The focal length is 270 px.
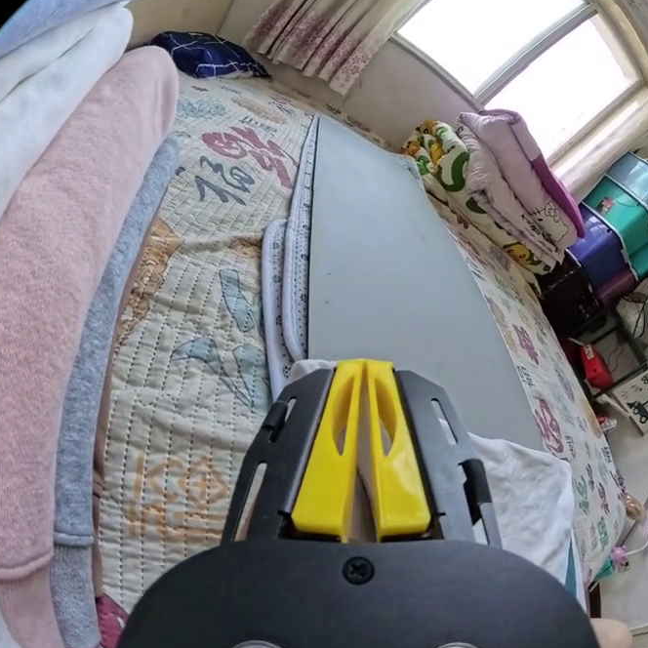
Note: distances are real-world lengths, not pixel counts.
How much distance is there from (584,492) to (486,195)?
121.9cm

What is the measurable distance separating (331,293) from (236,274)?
11.2 centimetres

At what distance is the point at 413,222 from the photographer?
0.68 meters

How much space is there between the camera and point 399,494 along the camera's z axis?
61 millimetres

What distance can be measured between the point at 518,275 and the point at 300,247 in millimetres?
1461

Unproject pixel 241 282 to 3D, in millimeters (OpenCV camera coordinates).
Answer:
(-93, -47, 305)

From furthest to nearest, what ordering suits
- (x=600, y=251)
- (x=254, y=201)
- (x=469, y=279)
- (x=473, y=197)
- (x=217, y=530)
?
1. (x=600, y=251)
2. (x=473, y=197)
3. (x=469, y=279)
4. (x=254, y=201)
5. (x=217, y=530)

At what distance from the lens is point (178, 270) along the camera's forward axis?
0.888 ft

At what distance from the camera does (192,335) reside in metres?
0.24

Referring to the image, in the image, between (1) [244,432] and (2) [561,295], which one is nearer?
(1) [244,432]

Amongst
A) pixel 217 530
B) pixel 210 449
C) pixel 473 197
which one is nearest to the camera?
pixel 217 530

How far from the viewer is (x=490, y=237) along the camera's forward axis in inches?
48.33

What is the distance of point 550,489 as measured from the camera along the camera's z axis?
0.31m

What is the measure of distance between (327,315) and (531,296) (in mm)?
1539

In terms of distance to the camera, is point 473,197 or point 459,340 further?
point 473,197

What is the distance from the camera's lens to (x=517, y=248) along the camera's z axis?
1234 mm

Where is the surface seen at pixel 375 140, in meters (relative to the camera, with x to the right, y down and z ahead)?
(0.274, -1.140, 1.471)

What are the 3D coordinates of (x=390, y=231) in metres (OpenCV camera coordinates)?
(0.135, -0.195, 0.547)

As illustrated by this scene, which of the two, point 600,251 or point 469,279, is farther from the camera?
point 600,251

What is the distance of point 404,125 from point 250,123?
1390 mm

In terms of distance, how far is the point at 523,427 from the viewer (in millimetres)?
385

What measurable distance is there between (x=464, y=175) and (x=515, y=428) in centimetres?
110.9

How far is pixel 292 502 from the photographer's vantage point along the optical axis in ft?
0.20
